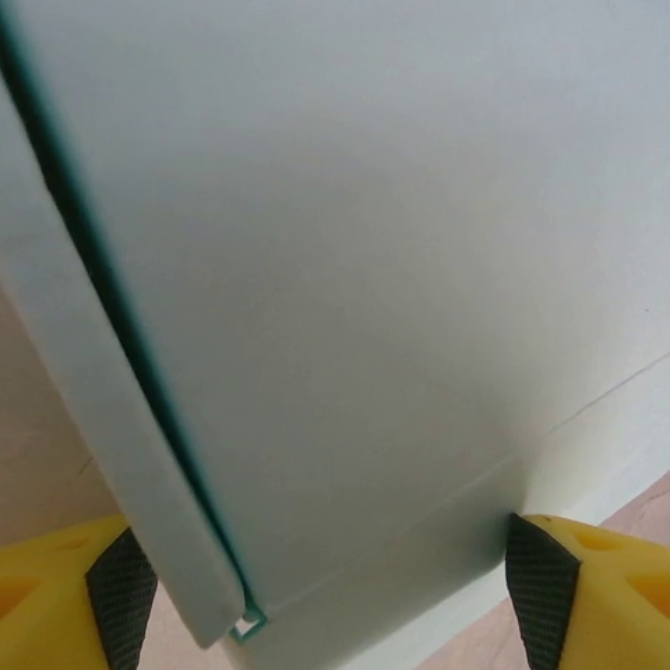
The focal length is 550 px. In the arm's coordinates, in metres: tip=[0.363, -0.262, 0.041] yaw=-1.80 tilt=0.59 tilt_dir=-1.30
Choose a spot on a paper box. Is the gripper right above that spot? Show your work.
Paper box: pixel (378, 279)
Going straight down, the gripper lands at: (333, 544)
Error right in the image ≈ -0.005 m (measured in the arm's xy plane; from this camera angle, the point appears right of the landing spot)
Error up in the image ≈ 0.046 m
Image right, in the arm's axes = (cos(yaw), sin(yaw)) = (cos(-1.80), sin(-1.80)) = (-0.227, -0.974)
Image up, in the arm's axes = (-sin(yaw), cos(yaw)) = (0.974, -0.227)
Move = error right × image right + error up × image up = -0.005 × (-0.227, -0.974) + 0.046 × (0.974, -0.227) = (0.046, -0.006) m
Target = tip + move = (0.363, -0.262) + (0.046, -0.006) = (0.409, -0.268) m
Distance to move = √(0.046² + (-0.006)²) = 0.046 m
Lined up (within 0.02 m)? 0.046 ≥ 0.02, so no
